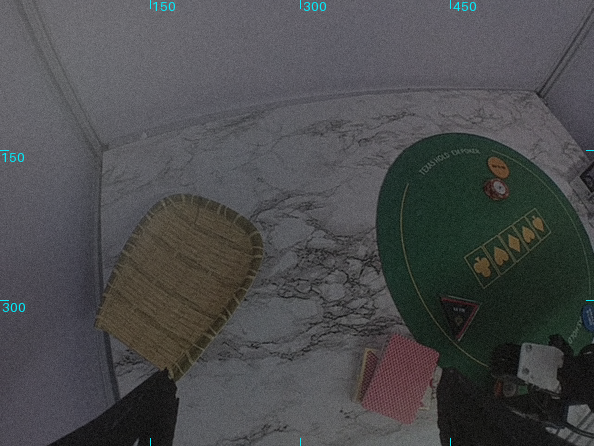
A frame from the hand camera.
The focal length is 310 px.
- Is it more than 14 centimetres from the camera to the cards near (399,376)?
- Yep
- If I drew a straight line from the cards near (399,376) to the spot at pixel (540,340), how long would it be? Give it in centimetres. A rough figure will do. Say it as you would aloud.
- Twenty-six centimetres
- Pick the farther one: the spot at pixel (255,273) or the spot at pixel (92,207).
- The spot at pixel (92,207)
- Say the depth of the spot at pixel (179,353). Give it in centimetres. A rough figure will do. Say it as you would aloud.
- Thirty-one centimetres
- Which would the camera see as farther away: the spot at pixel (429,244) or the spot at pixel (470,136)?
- The spot at pixel (470,136)
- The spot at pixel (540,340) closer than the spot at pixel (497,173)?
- Yep
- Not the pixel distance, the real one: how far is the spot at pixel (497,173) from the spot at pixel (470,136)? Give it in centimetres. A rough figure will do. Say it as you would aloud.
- Nine centimetres
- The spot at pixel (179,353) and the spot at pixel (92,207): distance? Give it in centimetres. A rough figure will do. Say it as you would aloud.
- Twenty-nine centimetres
